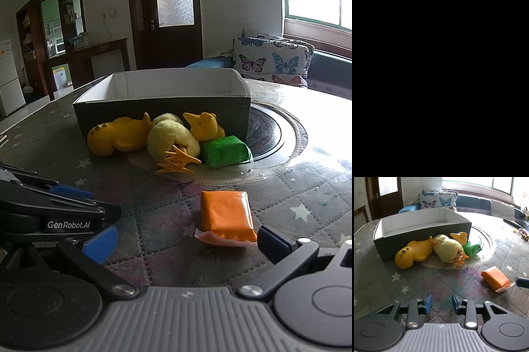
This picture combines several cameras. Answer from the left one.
(1) Could a parallel gripper set to 9 centimeters close around the orange packet near (225, 216)?
Solution: yep
(2) Which is closest to the camera between the orange packet near (225, 216) and the green packet near (223, 151)?
Solution: Going with the orange packet.
